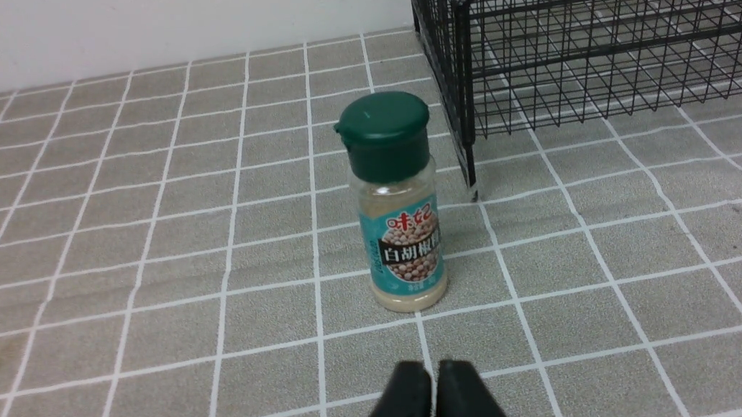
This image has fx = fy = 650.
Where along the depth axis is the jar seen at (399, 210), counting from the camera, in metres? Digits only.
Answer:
0.272
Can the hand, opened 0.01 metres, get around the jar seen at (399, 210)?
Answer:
No
